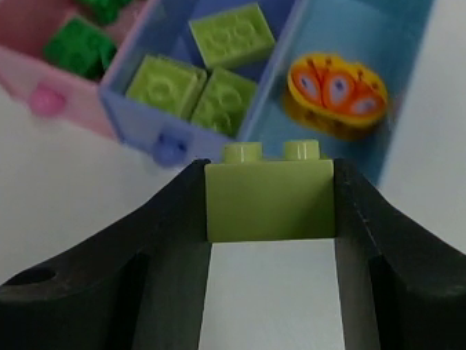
The width across the lime brick near x=233, y=36 works out to 4.8 cm.
The camera's distance to the lime brick near x=233, y=36 comes out to 35.1 cm.
In camera coordinates, the dark green lego near x=80, y=48 has a depth of 33.4 cm.
